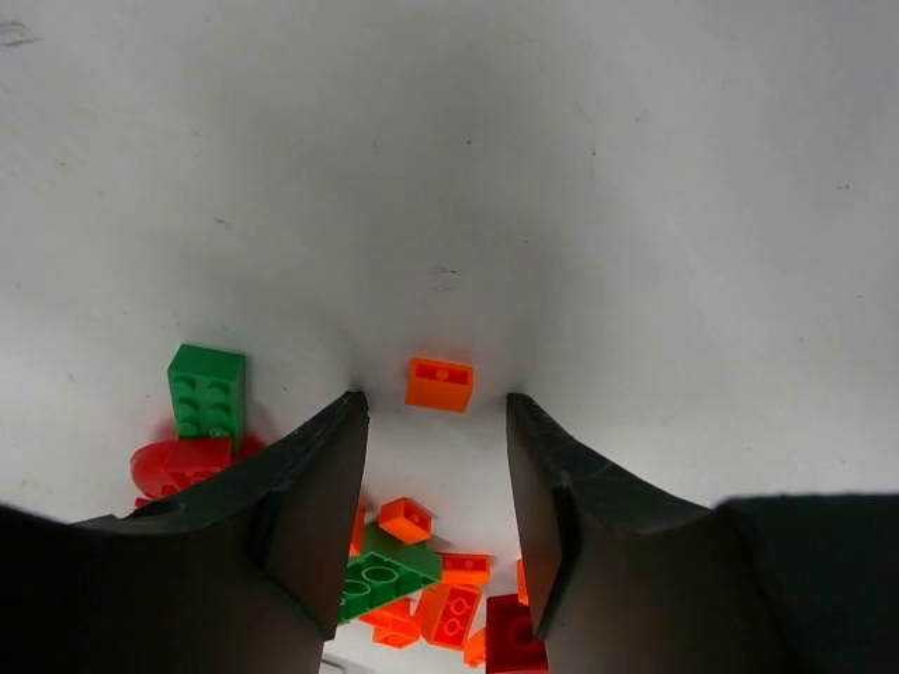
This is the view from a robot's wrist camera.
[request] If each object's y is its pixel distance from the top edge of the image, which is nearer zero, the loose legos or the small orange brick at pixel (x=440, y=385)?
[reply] The small orange brick
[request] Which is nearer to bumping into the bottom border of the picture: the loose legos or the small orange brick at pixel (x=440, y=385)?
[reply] The loose legos
